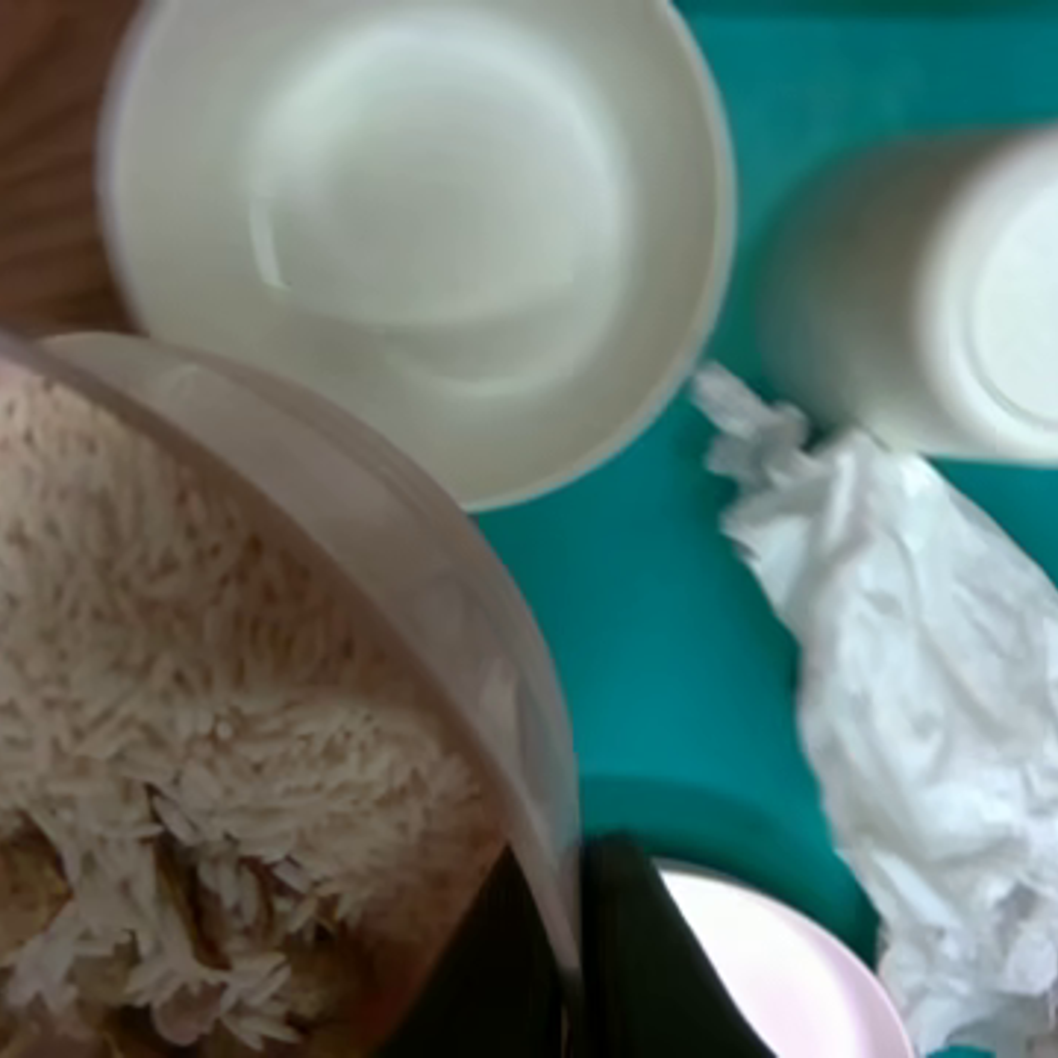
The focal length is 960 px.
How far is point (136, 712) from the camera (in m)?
0.114
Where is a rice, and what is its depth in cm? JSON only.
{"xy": [54, 659], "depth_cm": 11.3}
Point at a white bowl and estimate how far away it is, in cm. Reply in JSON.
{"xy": [418, 186], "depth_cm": 22.4}
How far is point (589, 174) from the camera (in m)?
0.225
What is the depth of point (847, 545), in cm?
19.2
